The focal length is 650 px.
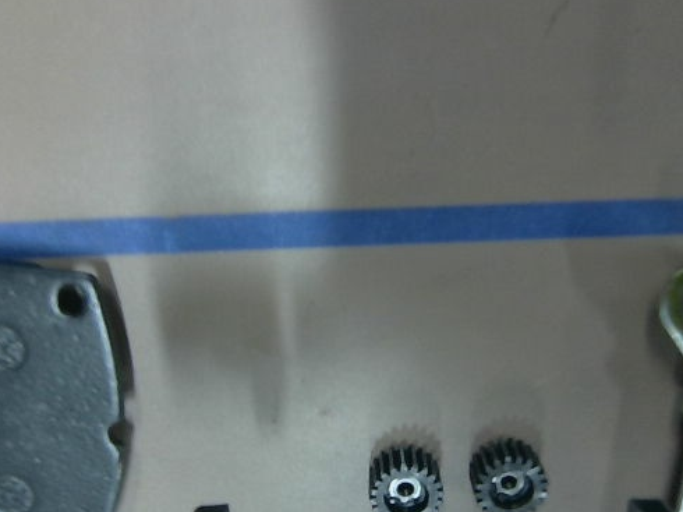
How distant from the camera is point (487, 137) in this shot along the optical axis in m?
0.165

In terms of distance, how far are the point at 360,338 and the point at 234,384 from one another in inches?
1.51

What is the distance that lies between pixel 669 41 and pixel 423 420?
0.120 m

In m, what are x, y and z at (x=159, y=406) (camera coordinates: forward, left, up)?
(0.187, 0.052, -0.043)

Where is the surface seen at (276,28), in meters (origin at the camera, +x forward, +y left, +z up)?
(0.160, 0.016, 0.055)

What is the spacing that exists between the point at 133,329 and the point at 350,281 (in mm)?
62

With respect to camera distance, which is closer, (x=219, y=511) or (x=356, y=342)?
(x=219, y=511)

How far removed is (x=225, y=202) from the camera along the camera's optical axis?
6.74 inches

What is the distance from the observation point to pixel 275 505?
0.641ft

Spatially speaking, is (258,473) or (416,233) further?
(258,473)

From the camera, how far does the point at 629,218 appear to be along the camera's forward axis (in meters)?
0.169

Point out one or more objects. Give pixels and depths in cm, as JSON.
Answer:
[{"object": "gears", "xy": [406, 479], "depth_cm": 18.6}]

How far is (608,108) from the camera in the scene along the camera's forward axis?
0.162m

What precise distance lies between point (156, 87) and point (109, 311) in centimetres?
6.1

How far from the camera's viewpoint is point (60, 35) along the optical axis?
0.161 m

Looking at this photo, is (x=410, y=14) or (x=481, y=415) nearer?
(x=410, y=14)

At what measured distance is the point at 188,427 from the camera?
18.8 cm

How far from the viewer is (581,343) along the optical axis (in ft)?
0.586
